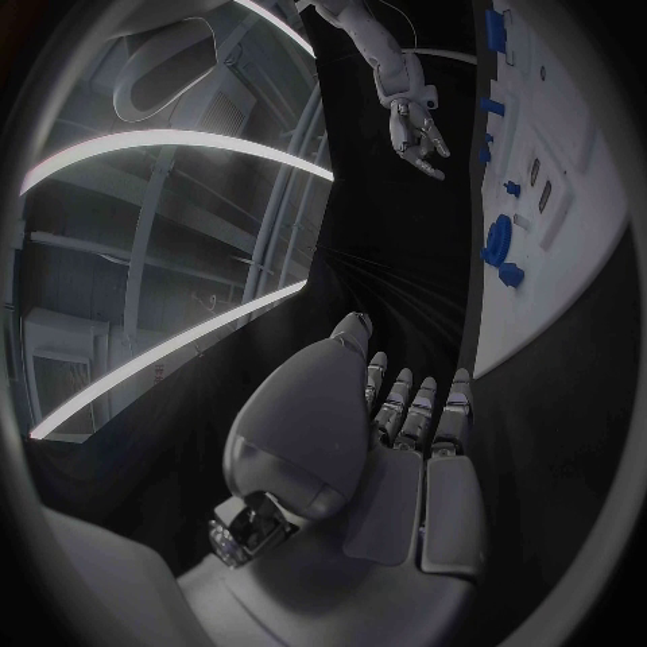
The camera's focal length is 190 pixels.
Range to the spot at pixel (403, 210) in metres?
Approx. 1.11 m.
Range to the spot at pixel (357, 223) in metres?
Approx. 1.31 m.
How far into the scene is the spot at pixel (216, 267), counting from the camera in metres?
Approx. 1.98 m.
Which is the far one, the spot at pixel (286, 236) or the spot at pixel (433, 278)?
The spot at pixel (286, 236).
